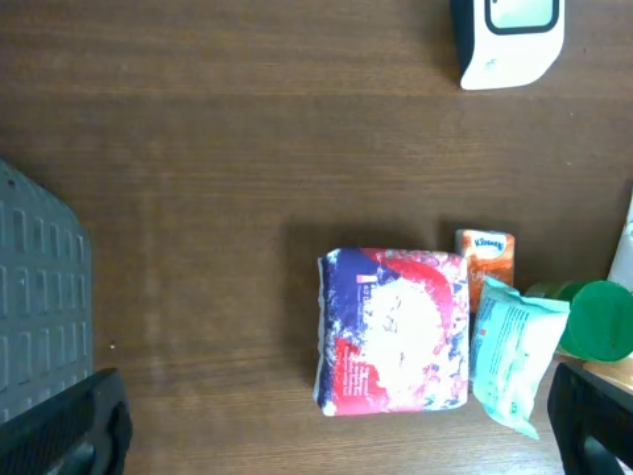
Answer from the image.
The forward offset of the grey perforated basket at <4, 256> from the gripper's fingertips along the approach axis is 14.3 cm.
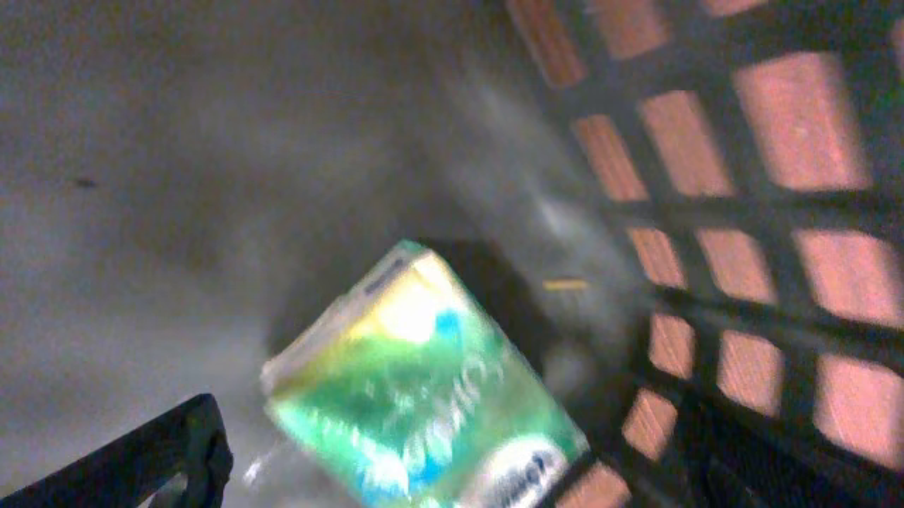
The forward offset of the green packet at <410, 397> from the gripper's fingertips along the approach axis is 0.6 cm.
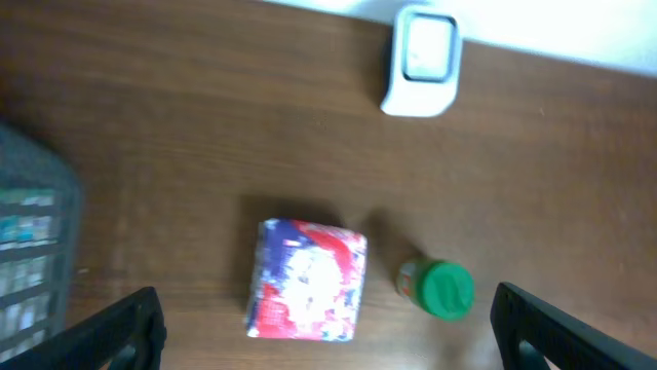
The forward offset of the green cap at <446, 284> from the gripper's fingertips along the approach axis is 22.8 cm.
